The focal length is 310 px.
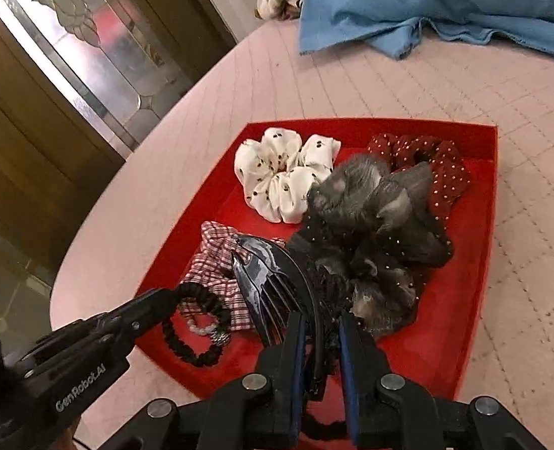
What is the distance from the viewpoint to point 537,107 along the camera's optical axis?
198mm

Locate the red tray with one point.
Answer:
(482, 216)

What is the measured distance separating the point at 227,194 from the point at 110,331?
18.7 centimetres

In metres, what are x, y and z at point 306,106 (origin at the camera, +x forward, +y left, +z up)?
(0.352, -0.033, 0.143)

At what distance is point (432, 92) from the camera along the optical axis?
0.272 m

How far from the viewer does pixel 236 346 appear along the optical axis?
202 millimetres

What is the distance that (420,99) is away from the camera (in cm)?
27.3

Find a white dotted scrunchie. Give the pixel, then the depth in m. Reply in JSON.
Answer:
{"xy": [282, 176], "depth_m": 0.235}

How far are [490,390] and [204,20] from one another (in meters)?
1.189

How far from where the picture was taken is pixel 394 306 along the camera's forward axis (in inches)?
5.77

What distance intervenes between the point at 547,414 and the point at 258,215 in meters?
0.258

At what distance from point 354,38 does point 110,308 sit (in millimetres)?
460

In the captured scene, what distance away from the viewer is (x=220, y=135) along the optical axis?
0.408m

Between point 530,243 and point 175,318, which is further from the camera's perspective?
point 175,318

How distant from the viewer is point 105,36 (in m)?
0.700

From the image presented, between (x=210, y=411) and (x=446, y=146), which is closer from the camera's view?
(x=210, y=411)

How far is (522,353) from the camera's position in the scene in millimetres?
118

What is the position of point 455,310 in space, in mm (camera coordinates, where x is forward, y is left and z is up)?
(150, -101, -49)

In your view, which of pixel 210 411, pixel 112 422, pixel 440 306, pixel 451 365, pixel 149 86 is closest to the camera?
pixel 210 411
